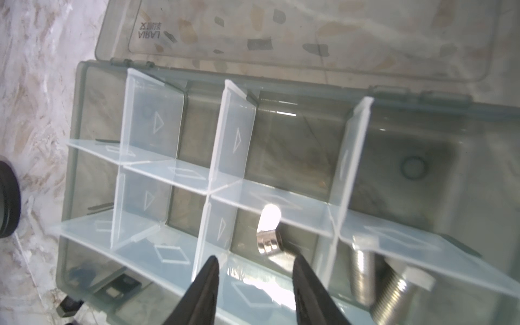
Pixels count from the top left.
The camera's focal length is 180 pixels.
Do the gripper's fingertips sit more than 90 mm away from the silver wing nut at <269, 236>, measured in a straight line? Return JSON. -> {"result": false}
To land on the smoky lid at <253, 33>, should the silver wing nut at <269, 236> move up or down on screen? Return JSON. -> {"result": "up"}
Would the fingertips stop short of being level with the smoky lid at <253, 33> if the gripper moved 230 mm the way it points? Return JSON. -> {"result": false}
